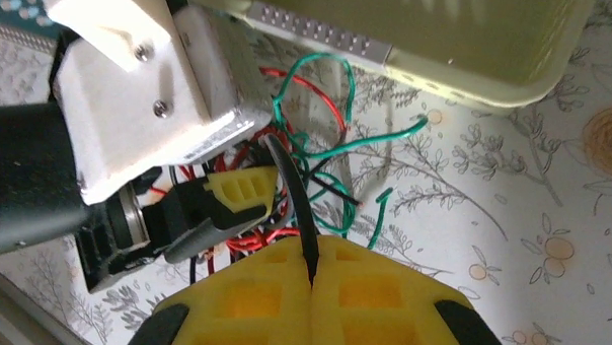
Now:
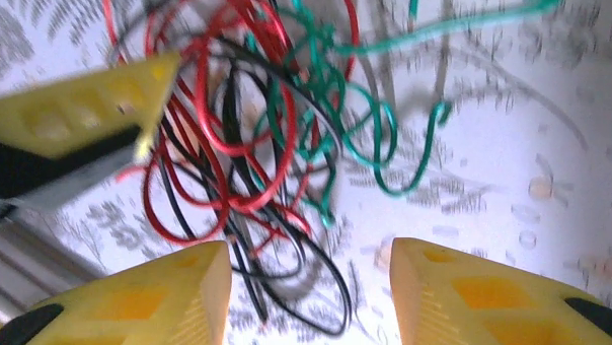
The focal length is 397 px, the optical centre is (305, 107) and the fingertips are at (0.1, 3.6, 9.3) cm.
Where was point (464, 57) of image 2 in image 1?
[416, 170]
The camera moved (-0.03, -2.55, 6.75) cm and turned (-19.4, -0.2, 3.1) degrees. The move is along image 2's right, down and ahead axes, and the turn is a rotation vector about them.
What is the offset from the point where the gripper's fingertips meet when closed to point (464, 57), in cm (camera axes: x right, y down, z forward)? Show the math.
Match in image 1: (416, 170)
Lens distortion: small
With the camera's turn undone = (416, 170) rotated by (19.4, 0.2, -3.1) degrees = (418, 28)
Shift in x = 418 − 464 = -46 px
Pixels from centre = 418 − 305 = 113 px
Depth = (focal length × move right − pixels from centre × move ahead) ÷ shift = (397 × (-0.03) − 113 × 6.75) ÷ (-46) = (-11.91 − 762.75) ÷ (-46) = -774.66 ÷ (-46) = 16.8 cm
Right of the camera = (x − centre x) × depth ÷ focal length = (464 − 305) × 16.8 ÷ 397 = 6.7 cm
Down from the camera = (y − centre y) × depth ÷ focal length = (57 − 107) × 16.8 ÷ 397 = -2.1 cm
Offset = (right, down, depth) − fingertips = (6.7, -2.1, 16.8) − (0.1, 3.6, 9.3) = (6.6, -5.7, 7.5) cm
Is that point where the fingertips would close? no
